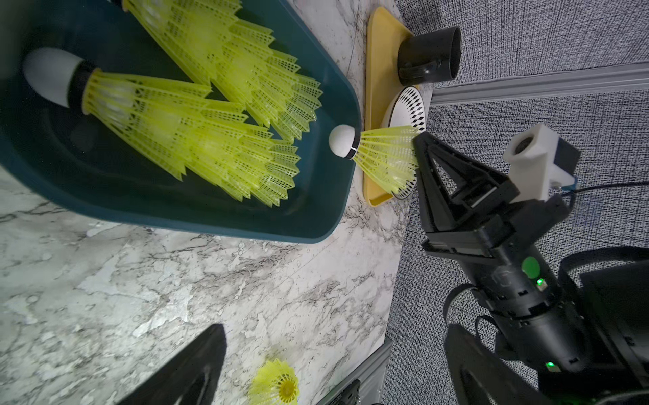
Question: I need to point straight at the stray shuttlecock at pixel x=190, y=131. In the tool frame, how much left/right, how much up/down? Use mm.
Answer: left: 89 mm / up: 63 mm

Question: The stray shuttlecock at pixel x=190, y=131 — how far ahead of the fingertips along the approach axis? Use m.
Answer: 0.086 m

